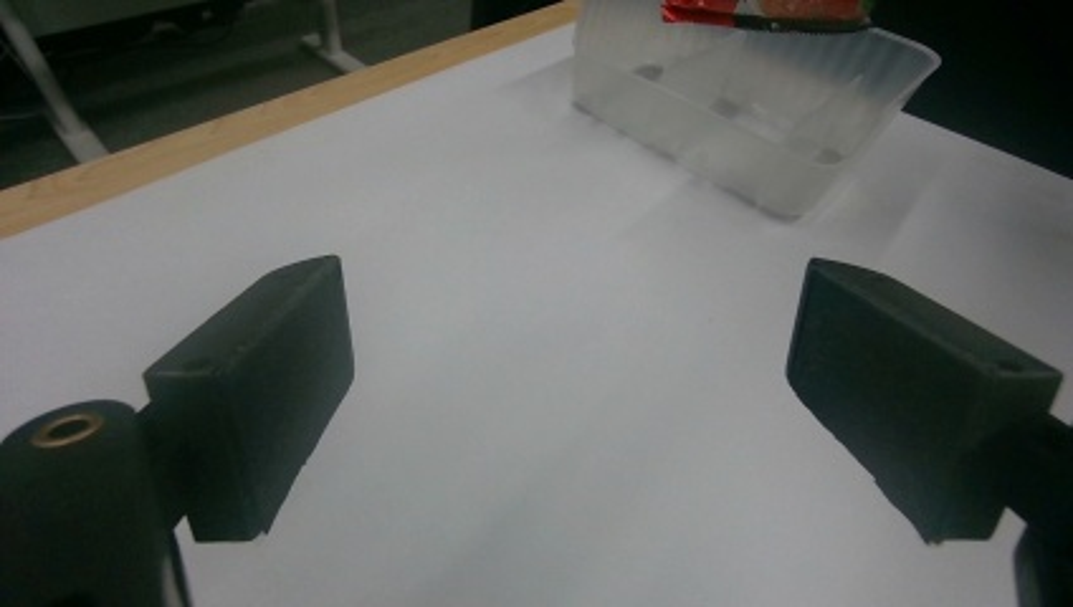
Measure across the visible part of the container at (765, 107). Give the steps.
Physical size ≈ 22.2 cm
Edge pixels: (576, 89), (883, 129)
Apparent size = √((883 - 576)² + (129 - 89)²) = 310 px
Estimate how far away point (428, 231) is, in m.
0.34
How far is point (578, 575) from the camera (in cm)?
22.0
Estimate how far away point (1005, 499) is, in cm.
6.7
